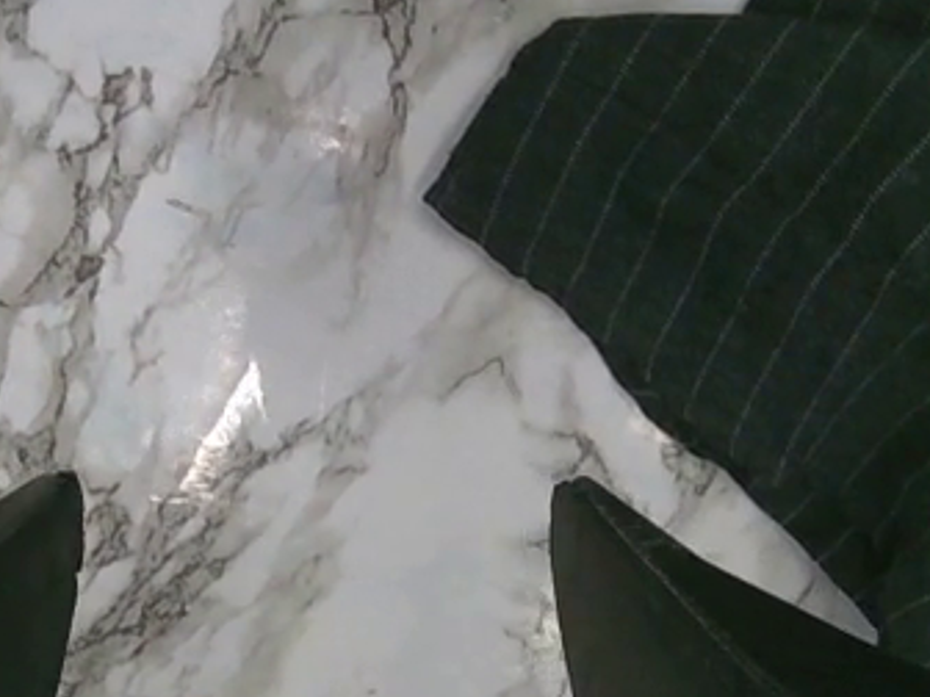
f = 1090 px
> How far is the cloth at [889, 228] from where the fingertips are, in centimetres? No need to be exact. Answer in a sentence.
The distance from the fingertips to the cloth is 14 cm.
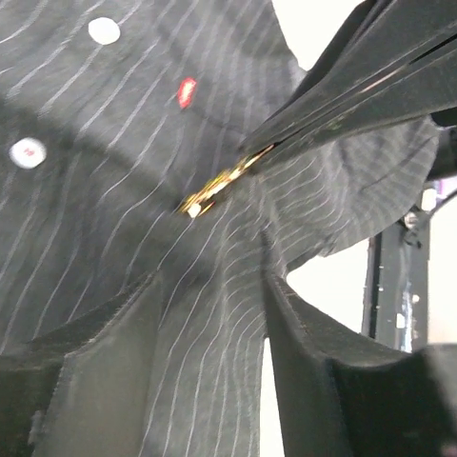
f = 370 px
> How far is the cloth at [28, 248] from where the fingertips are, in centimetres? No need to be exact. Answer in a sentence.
The distance from the fingertips to the cloth is 9 cm.
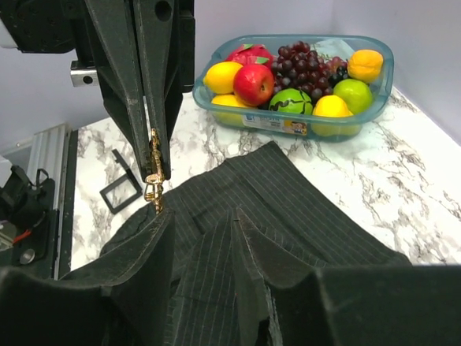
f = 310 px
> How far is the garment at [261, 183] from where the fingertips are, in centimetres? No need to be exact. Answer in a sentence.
The distance from the fingertips to the garment is 42 cm.
